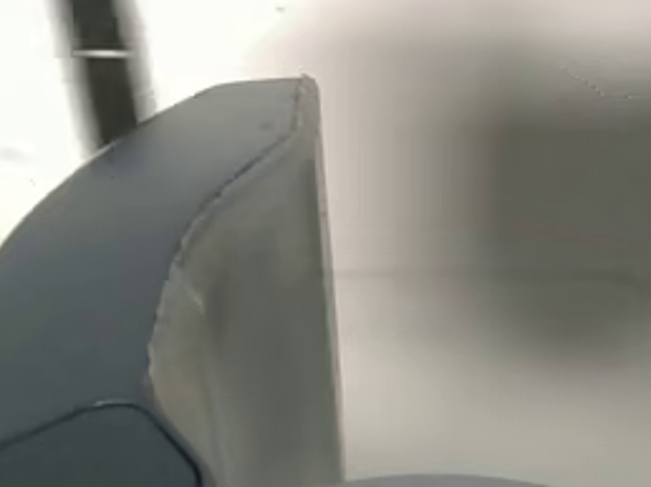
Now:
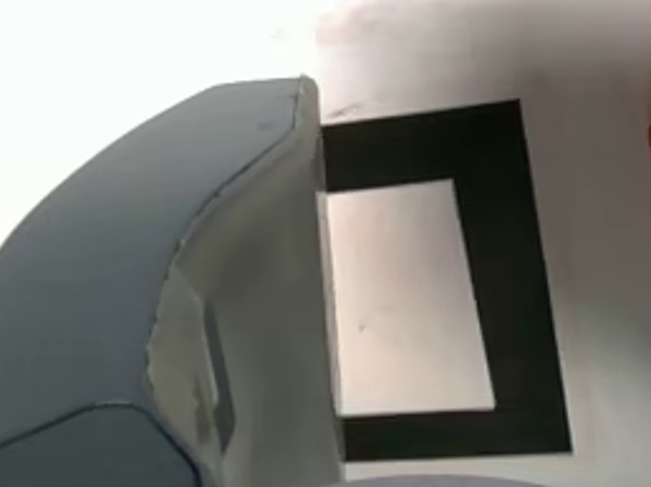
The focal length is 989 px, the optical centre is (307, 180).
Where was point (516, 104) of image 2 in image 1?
out of view
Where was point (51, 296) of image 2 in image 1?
on the gripper
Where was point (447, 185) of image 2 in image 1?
out of view
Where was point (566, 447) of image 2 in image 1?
out of view
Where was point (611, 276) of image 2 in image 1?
out of view
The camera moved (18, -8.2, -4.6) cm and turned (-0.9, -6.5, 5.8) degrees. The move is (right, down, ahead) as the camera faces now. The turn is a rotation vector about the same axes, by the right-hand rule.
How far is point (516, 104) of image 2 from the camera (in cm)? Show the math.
Same point in image 1: out of view, so can't triangulate
Estimated depth: about 21.5 cm
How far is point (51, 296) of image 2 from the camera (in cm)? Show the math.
Same point in image 1: it moves with the camera, so can't triangulate
Estimated depth: about 8.6 cm
